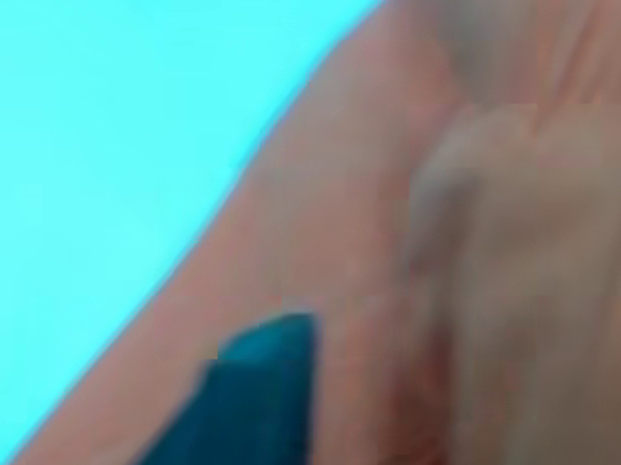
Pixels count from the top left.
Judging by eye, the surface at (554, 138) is 8.0 centimeters from the camera.
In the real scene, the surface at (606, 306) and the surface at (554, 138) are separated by 2.0 centimeters, point to point.
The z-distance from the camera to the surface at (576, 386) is 6.8 centimeters.
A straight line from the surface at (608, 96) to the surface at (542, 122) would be 0.8 centimeters long.
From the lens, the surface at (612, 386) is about 6.7 centimeters away.
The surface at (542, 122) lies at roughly 8.3 centimeters from the camera.
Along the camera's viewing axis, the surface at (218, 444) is 7.3 centimeters out.
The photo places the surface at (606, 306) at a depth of 7.0 centimeters.
